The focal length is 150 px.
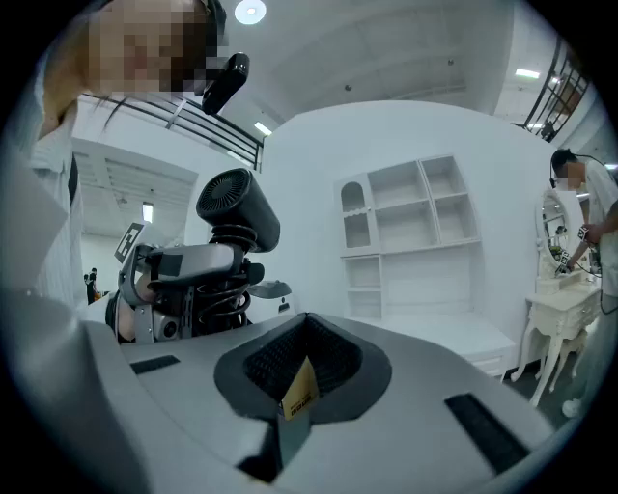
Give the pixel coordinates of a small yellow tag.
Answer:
(301, 391)

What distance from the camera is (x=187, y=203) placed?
5.099 ft

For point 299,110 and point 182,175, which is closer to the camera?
point 182,175

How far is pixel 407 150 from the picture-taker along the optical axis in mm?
1038

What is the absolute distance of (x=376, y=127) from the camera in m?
1.219

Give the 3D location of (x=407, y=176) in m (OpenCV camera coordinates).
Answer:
(0.808, -0.569, 1.013)

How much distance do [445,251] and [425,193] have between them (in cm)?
47.4

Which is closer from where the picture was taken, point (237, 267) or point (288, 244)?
point (237, 267)

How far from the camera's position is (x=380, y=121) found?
1191mm

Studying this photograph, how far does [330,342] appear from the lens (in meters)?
0.081

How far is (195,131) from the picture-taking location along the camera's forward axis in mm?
1498

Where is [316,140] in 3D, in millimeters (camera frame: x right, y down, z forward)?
(87, -1355, 1657)

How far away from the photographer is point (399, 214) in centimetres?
108.9

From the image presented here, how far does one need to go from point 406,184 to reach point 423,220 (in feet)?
1.115

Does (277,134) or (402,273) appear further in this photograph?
(277,134)

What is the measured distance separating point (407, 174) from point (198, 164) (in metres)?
2.323

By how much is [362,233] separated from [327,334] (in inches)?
40.25

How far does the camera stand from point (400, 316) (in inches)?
37.80

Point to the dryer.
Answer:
(237, 207)
